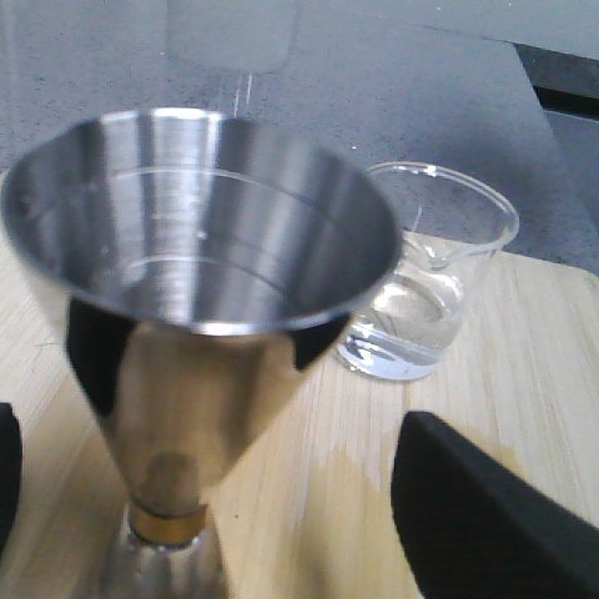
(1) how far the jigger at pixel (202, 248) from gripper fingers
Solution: 4 centimeters
